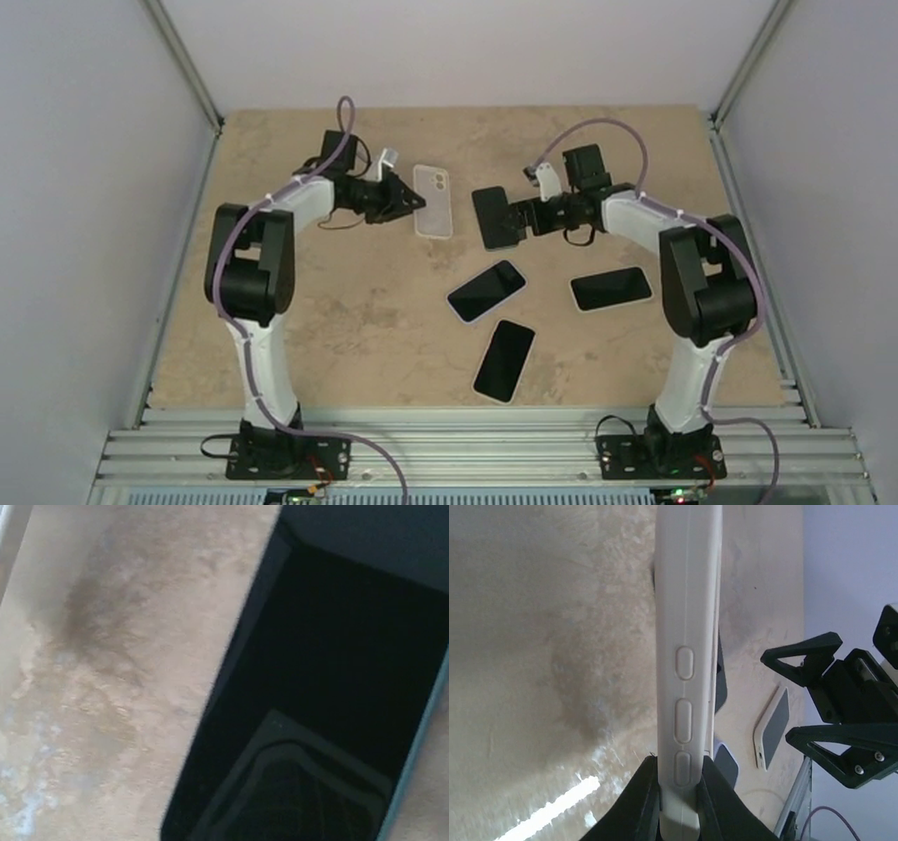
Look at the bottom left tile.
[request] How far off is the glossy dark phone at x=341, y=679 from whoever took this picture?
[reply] Approximately 14.9 centimeters.
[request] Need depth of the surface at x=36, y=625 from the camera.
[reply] It's roughly 23.6 centimeters from the lens.
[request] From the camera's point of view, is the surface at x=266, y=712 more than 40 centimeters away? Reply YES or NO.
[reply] NO.
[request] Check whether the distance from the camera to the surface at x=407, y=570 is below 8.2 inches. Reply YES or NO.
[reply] YES.
